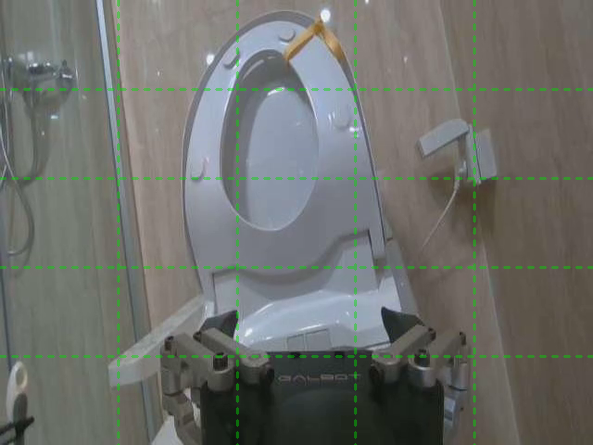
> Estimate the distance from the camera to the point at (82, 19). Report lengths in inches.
40.8
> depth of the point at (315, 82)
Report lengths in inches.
22.9
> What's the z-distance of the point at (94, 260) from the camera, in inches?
37.0
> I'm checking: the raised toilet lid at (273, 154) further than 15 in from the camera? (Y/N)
Y
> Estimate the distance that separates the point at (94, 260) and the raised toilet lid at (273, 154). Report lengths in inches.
27.2
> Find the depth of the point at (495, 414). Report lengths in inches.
27.8
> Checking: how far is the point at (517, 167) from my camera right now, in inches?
23.3
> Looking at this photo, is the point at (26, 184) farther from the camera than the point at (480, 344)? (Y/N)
Y
